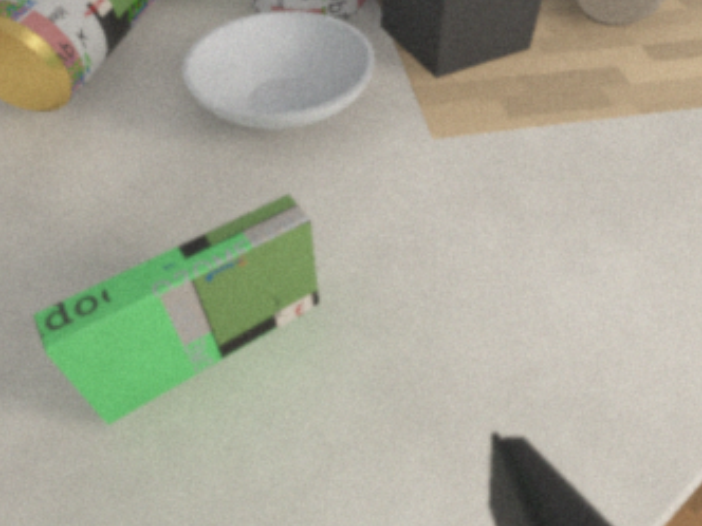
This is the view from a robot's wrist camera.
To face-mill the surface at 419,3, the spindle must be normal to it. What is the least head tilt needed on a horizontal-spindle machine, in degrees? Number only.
0
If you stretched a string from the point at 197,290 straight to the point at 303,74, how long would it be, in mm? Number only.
169
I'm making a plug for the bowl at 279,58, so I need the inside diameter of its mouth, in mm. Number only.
86
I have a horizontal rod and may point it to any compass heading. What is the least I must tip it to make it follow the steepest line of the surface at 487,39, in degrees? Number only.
90
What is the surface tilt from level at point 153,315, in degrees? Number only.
90
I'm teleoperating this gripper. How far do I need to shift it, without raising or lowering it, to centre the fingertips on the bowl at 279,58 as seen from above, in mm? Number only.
207
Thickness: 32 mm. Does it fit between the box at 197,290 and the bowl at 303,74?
Yes
